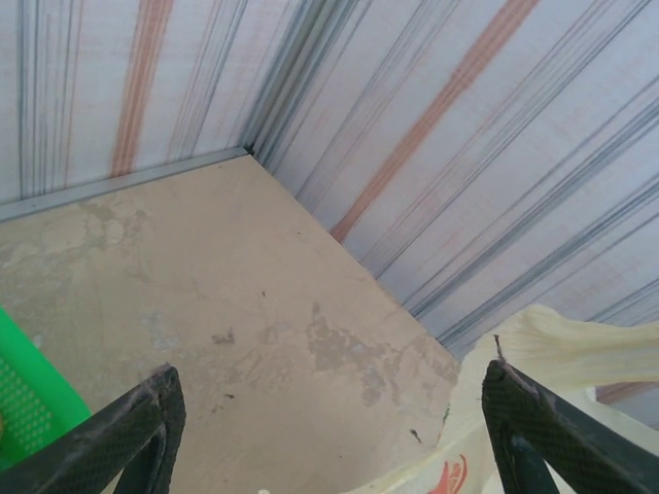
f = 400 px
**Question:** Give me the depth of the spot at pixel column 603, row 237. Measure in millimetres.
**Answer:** around 582 mm

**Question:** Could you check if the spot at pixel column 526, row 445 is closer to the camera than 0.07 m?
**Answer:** no

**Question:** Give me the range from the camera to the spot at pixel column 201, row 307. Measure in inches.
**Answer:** around 20.7 in

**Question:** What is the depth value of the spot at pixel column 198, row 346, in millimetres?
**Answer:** around 491 mm

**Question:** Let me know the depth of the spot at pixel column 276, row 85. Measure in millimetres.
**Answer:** around 743 mm

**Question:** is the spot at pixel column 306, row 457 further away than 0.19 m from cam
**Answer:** yes

